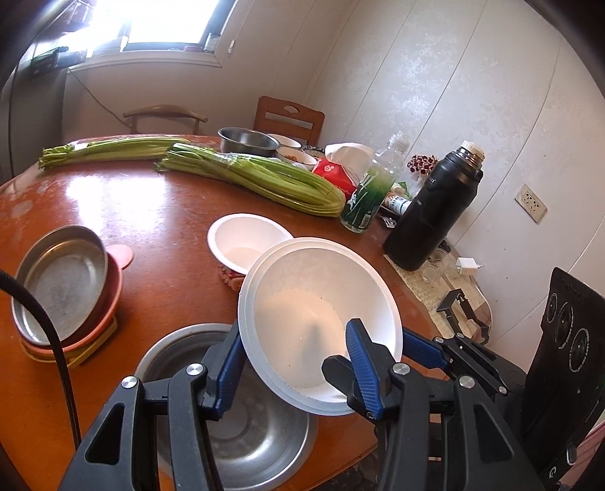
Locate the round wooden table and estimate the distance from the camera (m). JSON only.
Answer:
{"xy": [151, 212], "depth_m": 0.308}

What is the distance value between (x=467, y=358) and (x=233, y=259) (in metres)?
0.28

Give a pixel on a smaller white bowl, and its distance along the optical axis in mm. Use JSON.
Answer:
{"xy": [246, 246], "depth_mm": 317}

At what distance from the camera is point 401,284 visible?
16.48 inches

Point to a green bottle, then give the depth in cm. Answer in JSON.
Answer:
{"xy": [371, 196], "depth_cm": 42.8}

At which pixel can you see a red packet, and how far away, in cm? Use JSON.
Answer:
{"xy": [333, 172], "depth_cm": 50.0}

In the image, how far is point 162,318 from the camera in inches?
8.25

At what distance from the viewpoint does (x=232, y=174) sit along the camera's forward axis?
0.42 metres

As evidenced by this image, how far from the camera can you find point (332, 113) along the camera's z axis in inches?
44.04

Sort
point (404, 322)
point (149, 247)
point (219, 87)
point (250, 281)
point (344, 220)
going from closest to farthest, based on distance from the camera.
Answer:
point (250, 281), point (149, 247), point (404, 322), point (344, 220), point (219, 87)

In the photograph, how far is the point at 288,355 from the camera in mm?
146

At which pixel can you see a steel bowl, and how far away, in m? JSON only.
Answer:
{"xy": [250, 427], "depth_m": 0.169}

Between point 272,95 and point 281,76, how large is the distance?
0.14 metres

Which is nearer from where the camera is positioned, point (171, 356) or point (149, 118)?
point (171, 356)

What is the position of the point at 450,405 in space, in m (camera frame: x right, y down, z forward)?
(0.056, 0.053, 0.061)

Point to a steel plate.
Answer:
(61, 280)

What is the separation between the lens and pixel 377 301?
0.514 ft

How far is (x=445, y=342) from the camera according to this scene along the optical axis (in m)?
0.14

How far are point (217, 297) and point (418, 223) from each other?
37.2 cm

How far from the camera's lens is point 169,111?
87.9 centimetres

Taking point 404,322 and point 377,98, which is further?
point 377,98

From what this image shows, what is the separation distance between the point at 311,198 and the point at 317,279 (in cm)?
30.4

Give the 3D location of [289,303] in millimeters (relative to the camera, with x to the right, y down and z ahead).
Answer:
(-8, 28, 161)
